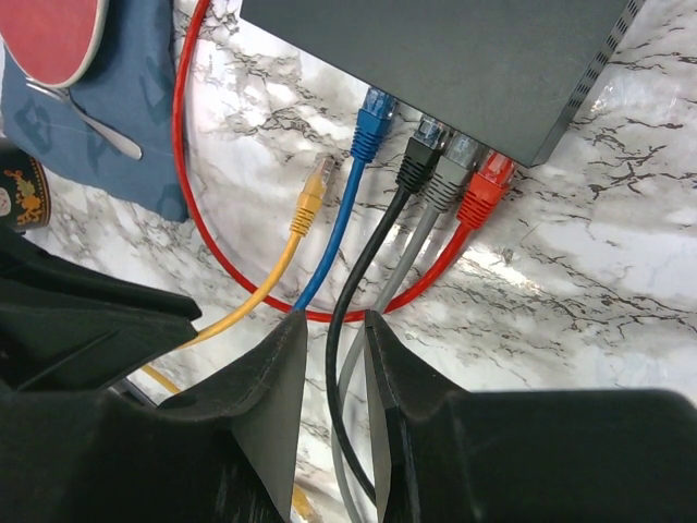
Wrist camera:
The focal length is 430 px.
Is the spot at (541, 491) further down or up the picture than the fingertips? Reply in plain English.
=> In the picture, the spot at (541, 491) appears further down.
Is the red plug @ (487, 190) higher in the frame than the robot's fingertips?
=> Yes.
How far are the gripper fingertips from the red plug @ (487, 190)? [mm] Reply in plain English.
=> I estimate 79 mm.
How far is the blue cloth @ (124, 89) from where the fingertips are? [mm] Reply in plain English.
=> Distance is 264 mm.
